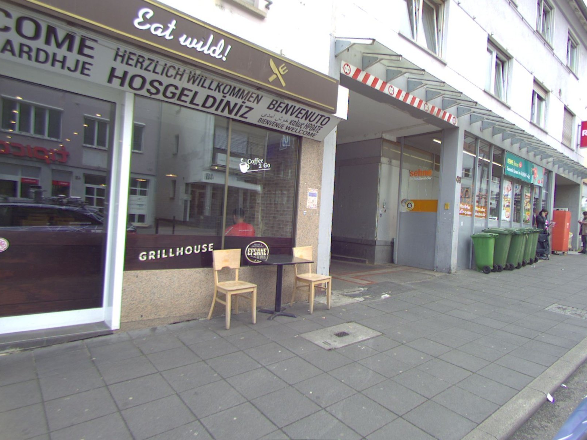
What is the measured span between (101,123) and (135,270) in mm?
3412

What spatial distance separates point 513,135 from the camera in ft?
32.8

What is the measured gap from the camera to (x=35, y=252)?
3717 millimetres

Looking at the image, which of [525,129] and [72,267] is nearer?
[72,267]

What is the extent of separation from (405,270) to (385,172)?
2.66m

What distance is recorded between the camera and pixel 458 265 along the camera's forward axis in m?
8.85

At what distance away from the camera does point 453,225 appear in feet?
28.1

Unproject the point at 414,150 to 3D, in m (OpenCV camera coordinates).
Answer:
(3.55, -1.96, 10.58)

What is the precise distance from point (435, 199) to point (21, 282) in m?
8.23

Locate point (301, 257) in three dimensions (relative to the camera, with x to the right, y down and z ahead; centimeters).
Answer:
(13, 52, 533)

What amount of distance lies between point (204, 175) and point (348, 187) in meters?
4.37

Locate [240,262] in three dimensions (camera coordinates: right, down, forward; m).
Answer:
(-0.67, 0.53, 4.68)

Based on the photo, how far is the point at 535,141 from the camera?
10.7 m

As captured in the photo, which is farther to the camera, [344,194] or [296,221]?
[344,194]

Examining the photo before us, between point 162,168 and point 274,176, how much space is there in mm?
4838

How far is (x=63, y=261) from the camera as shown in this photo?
3.86 metres

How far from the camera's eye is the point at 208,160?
24.8 ft

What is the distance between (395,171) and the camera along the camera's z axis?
991cm

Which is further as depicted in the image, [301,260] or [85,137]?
[85,137]

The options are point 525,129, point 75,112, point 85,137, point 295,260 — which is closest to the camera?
point 295,260

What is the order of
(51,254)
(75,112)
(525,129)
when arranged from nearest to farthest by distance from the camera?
1. (51,254)
2. (75,112)
3. (525,129)

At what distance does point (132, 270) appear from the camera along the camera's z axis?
13.1ft

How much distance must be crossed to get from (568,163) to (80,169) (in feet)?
57.7
